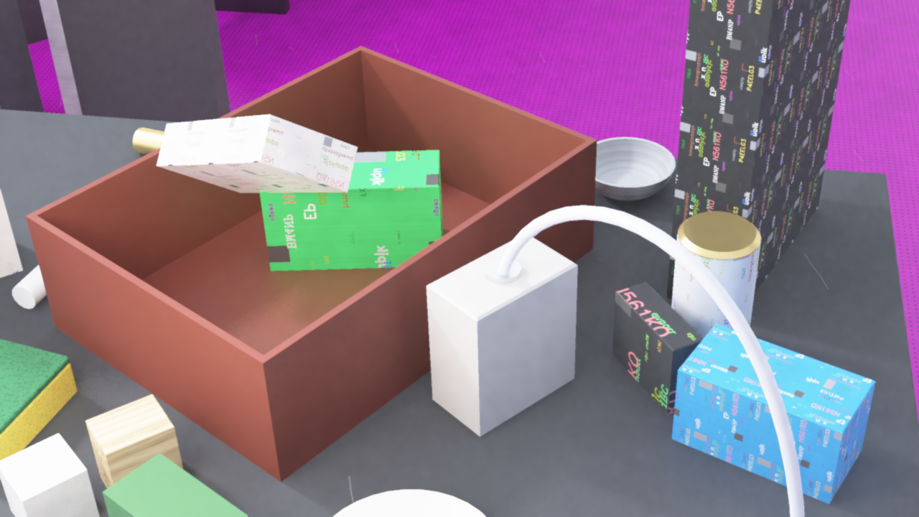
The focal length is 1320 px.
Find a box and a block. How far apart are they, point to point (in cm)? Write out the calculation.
Box: pixel (743, 420), depth ≈ 98.6 cm
Block: pixel (131, 439), depth ≈ 97.1 cm
Offset across the image ≈ 45.5 cm
Depth offset = 98.6 - 97.1 = 1.5 cm
Straight-line distance = √(offset across the image² + depth offset²) = √(45.5² + 1.5²) = 45.5 cm
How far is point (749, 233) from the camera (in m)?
1.06
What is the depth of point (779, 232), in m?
1.20
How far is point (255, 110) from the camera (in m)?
1.26
